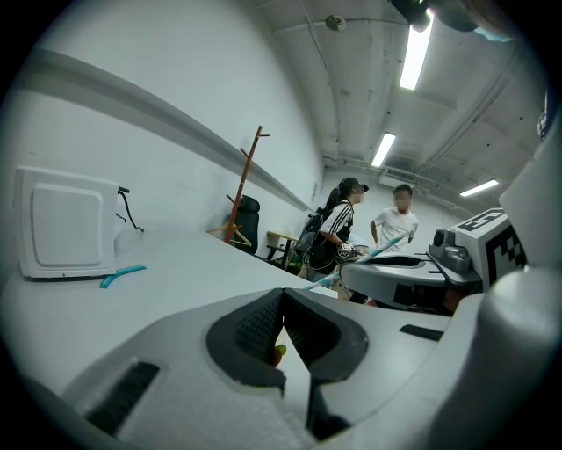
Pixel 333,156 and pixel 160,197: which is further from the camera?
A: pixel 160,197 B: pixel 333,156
B
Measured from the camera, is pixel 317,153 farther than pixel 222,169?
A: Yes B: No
A
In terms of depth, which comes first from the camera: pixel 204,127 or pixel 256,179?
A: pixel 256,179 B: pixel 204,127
B
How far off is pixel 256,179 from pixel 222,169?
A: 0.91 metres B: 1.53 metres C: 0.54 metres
C
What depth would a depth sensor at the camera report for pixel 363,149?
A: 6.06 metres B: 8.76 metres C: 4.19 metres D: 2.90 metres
D
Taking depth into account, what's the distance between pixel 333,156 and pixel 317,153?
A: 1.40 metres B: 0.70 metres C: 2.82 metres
B
